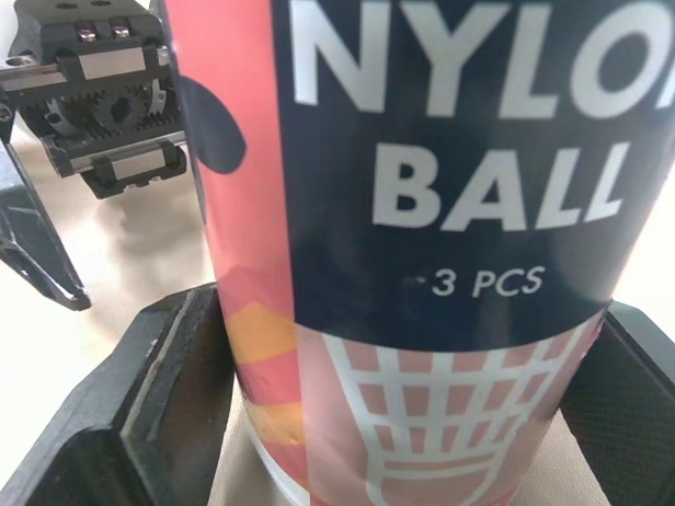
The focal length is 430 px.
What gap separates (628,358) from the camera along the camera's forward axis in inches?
2.60

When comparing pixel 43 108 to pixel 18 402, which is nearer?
pixel 18 402

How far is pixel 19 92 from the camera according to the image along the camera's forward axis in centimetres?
12.5

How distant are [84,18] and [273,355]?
128 mm

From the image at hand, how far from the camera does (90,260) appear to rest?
14.8 cm

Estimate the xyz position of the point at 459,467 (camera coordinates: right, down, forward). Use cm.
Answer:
(1.9, 3.4, 6.7)

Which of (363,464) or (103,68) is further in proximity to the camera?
(103,68)

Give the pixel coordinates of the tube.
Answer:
[431,209]

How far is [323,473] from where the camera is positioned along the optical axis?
73 millimetres

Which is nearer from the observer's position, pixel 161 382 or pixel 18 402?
pixel 161 382

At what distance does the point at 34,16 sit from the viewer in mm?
124

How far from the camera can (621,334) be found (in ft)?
0.225

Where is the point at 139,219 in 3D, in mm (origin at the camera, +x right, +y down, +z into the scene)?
(-77, -13, 168)

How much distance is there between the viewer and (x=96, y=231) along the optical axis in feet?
0.531

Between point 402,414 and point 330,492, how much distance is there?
0.026 meters

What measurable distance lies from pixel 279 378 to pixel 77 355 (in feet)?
0.255

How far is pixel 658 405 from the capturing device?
61 millimetres

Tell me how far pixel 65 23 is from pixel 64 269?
8.1 cm
